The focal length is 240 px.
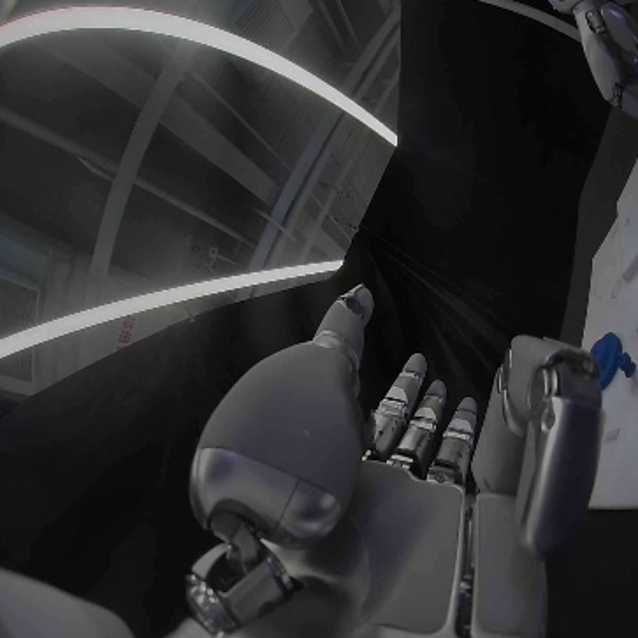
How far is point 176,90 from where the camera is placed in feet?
4.52

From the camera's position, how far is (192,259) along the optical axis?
2.24 metres

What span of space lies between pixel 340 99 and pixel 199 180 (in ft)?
4.46

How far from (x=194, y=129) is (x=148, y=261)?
1043 millimetres

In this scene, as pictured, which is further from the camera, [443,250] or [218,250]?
[218,250]

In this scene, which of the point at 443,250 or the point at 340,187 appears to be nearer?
the point at 443,250

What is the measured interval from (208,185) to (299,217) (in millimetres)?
1181

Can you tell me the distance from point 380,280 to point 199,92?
6.332 feet

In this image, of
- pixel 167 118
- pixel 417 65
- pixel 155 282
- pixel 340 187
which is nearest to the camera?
pixel 417 65

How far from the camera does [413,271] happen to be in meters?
1.35

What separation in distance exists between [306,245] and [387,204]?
69.86 inches

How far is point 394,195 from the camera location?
57.33 inches

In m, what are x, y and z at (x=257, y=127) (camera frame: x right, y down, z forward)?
(-0.645, -1.538, 2.075)

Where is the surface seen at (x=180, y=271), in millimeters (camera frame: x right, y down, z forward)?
(-1430, -387, 2211)

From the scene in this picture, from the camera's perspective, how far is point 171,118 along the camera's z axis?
146.5cm

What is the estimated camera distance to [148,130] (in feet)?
4.25

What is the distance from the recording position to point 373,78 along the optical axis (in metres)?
2.40

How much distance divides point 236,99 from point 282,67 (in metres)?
0.88

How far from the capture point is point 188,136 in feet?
5.42

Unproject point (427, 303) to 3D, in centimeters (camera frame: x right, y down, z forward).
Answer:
(59.6, -7.1, 121.4)

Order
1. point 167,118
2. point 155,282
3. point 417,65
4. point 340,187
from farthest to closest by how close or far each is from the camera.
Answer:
point 340,187 → point 155,282 → point 167,118 → point 417,65

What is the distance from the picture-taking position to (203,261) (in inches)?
91.54

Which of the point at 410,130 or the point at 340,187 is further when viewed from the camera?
the point at 340,187
